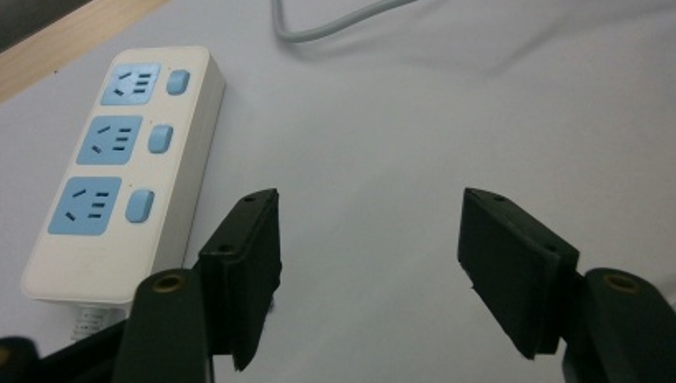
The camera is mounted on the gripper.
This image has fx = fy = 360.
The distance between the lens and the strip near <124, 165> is 20.4 centimeters.
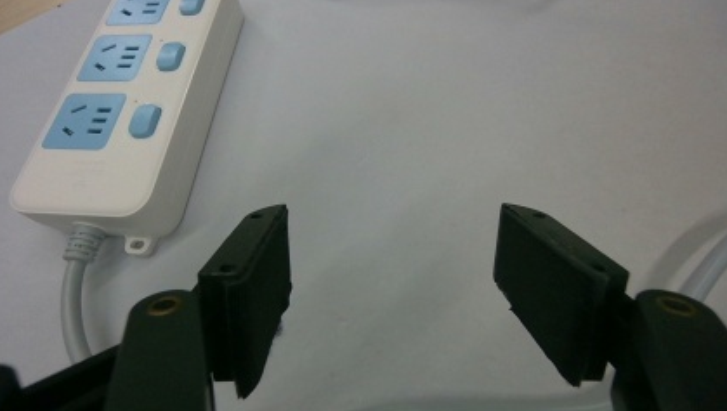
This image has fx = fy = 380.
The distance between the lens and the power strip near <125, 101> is 18.9 centimeters.
